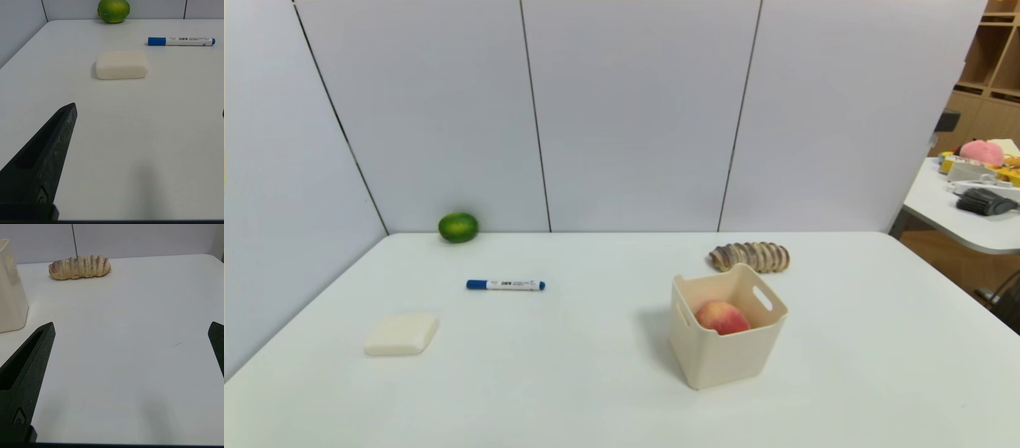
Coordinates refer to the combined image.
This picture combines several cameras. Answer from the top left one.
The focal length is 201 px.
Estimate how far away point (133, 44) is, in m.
0.449
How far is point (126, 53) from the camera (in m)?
0.346
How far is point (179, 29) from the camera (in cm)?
51.9
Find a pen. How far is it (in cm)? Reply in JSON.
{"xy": [181, 41], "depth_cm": 42.8}
